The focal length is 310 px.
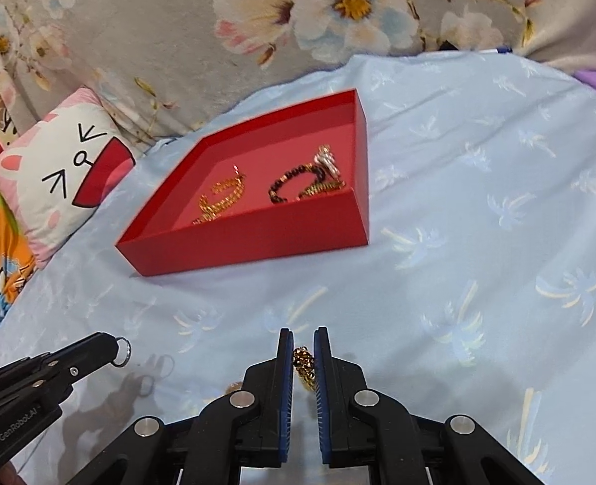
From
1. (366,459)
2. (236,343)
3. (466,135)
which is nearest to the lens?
(366,459)

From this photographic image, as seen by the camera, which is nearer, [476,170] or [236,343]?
[236,343]

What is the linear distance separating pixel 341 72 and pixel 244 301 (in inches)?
18.86

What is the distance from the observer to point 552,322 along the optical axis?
0.123 metres

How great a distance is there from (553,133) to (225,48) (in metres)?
0.577

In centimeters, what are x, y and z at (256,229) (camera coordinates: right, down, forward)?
(-3.0, -0.9, 22.6)

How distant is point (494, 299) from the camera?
0.491ft

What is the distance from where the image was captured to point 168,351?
21.3 centimetres

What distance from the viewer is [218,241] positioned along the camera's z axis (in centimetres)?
24.2

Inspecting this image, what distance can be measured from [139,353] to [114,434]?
7.5 cm

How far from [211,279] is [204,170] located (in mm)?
236

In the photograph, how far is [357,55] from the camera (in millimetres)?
503

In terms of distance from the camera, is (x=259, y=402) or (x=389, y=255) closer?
(x=259, y=402)

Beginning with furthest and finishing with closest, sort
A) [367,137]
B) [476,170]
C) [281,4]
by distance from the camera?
[281,4], [367,137], [476,170]

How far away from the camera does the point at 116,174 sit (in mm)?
612

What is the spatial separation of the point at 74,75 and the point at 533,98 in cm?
99.5

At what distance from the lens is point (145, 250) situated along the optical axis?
27.0 centimetres

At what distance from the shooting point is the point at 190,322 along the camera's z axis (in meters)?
0.228

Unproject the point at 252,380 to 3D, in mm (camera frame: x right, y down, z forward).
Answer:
(-14, 41, 85)

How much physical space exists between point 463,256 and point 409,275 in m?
0.039

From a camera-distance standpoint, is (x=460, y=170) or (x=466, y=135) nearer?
(x=460, y=170)

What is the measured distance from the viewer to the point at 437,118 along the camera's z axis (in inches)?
13.04

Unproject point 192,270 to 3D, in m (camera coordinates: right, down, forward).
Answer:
(-0.100, 0.025, 0.278)
